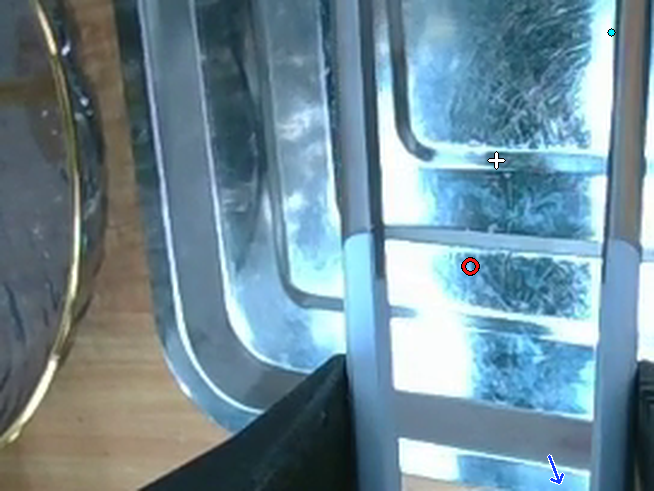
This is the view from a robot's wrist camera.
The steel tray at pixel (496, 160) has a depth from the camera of 10 inches.
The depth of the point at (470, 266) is 11 inches.
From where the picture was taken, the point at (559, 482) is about 10 inches away.
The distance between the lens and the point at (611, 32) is 9 inches.
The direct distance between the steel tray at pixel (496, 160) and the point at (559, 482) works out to 3 inches.
